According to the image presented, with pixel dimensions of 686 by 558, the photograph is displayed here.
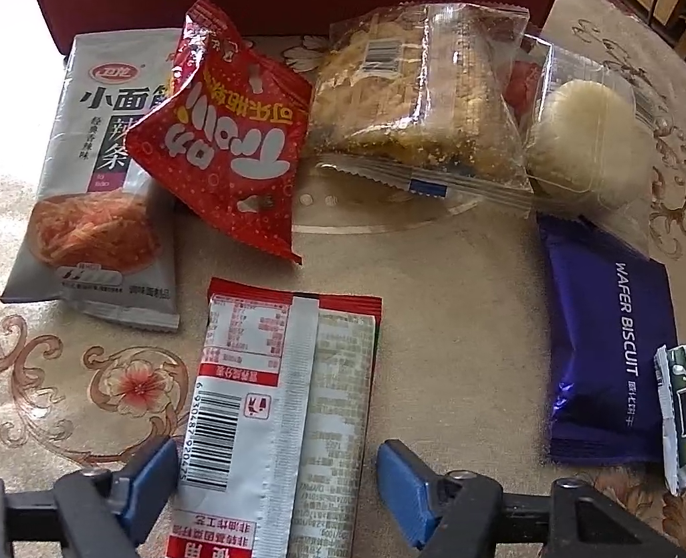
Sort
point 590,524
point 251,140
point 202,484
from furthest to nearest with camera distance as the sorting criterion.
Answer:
point 251,140, point 202,484, point 590,524

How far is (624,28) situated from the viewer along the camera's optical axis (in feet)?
1.047

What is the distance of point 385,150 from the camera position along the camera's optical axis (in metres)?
0.178

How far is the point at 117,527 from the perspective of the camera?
7.0 centimetres

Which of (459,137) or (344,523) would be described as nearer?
(344,523)

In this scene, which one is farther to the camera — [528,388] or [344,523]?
[528,388]

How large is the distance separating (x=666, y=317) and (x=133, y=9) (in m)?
0.286

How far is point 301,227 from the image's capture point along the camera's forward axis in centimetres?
18.8

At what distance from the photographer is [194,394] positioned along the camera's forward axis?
144 millimetres

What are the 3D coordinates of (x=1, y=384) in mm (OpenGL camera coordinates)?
(-120, -35, -144)

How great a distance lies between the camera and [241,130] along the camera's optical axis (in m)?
0.176

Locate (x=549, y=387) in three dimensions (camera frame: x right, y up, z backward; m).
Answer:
(0.078, -0.038, -0.172)

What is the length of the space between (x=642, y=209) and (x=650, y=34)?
0.889ft

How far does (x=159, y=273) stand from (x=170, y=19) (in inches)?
5.79

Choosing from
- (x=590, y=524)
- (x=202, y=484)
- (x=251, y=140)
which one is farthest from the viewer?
(x=251, y=140)

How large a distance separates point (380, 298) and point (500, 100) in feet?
0.294

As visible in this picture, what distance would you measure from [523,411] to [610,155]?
10.8 cm

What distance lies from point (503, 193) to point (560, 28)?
0.212 meters

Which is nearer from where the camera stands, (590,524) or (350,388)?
(590,524)

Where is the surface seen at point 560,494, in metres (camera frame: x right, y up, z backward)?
(0.045, -0.041, -0.087)

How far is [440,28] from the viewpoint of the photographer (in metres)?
0.189

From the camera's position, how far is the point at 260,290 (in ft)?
0.554

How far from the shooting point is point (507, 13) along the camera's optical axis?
197 millimetres
